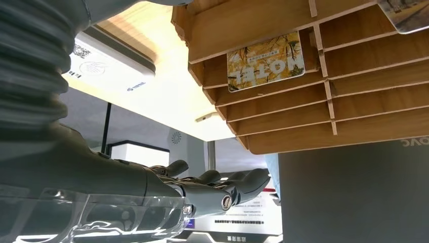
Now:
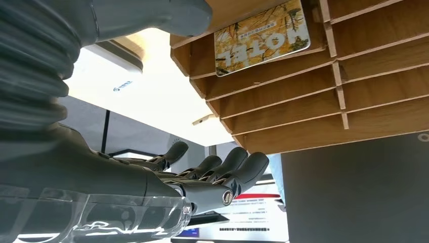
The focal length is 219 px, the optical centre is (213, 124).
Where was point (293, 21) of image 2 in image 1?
[293, 51]
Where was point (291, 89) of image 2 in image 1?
[289, 100]
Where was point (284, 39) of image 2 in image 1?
[285, 65]
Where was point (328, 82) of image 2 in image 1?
[320, 96]
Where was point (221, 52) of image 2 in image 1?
[232, 71]
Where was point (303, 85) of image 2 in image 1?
[299, 97]
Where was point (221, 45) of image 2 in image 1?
[233, 65]
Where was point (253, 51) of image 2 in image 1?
[259, 73]
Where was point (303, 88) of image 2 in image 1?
[300, 99]
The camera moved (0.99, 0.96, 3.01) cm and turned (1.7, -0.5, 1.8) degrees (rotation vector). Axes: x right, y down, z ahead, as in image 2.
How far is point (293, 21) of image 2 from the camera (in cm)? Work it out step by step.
Same point in image 1: (293, 51)
Lens distortion: small
Corrected for the turn = (293, 51) rotated by (-1.7, 0.5, -1.8) degrees = (292, 55)
Parallax in y = 55 - 21 = 34 px
Pixels from centre = 55 - 124 = -69 px
Depth = (focal length · move down - pixels from centre · move ahead) / parallax = (219 · 0.96 - (-69) · 3.01) / 34 = (210.24 - (-207.69)) / 34 = 417.93 / 34 = 12.3 cm
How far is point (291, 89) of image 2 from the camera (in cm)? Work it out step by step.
Same point in image 1: (289, 100)
Lens distortion: small
Corrected for the turn = (289, 100) rotated by (-1.7, 0.5, -1.8) degrees = (290, 104)
Parallax in y = 104 - 89 = 15 px
Pixels from centre = 104 - 124 = -20 px
Depth = (focal length · move down - pixels from centre · move ahead) / parallax = (219 · 0.96 - (-20) · 3.01) / 15 = (210.24 - (-60.2)) / 15 = 270.44 / 15 = 18.0 cm
